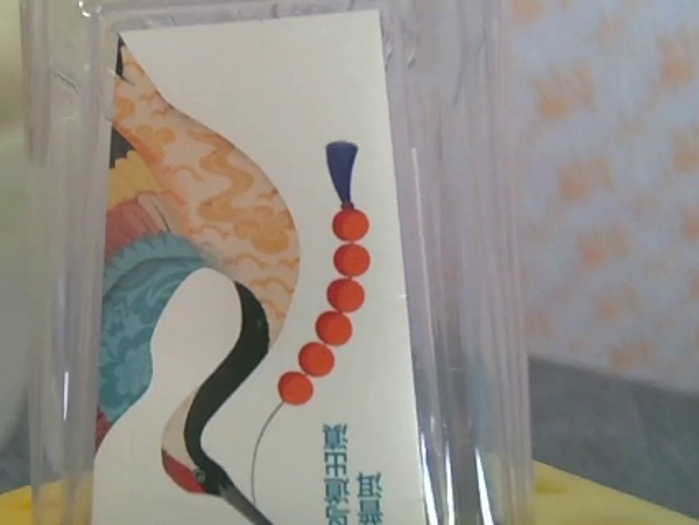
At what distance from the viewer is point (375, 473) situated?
0.074 meters

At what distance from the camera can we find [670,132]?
0.565 m

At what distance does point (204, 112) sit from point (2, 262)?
0.672 feet

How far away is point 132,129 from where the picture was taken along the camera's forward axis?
0.079m

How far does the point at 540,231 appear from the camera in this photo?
2.068 feet

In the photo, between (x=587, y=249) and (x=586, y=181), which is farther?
(x=587, y=249)

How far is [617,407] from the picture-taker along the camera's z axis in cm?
75.9

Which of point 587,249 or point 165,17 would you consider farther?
point 587,249

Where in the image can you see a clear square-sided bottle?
(272, 267)

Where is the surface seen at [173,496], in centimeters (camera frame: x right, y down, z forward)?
(-2.0, 2.7, 7.3)

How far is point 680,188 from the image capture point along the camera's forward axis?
610 millimetres

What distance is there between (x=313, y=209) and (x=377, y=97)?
17mm

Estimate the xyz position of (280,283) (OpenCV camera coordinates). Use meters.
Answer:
(-0.008, 0.003, 0.077)

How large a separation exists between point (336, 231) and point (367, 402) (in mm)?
20

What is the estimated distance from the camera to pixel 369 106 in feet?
0.268

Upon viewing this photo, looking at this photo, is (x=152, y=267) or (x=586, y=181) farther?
(x=586, y=181)

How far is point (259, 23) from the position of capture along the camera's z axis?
0.083m

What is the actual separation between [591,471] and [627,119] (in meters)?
0.344
